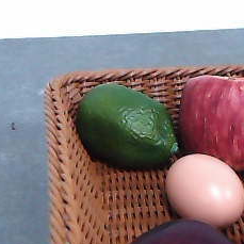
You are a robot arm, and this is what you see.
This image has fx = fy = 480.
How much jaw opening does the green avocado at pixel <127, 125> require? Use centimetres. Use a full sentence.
The green avocado at pixel <127, 125> is roughly 5.8 centimeters across.

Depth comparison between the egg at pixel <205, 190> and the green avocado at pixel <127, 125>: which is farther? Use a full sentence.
In this photo, of the egg at pixel <205, 190> and the green avocado at pixel <127, 125>, the more distant one is the green avocado.

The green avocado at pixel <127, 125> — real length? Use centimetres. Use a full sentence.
At its longest, the green avocado at pixel <127, 125> measures roughly 8.2 centimeters.

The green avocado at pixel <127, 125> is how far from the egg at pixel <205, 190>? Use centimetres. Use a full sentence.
The 3D distance between the egg at pixel <205, 190> and the green avocado at pixel <127, 125> comes to 8.4 centimeters.

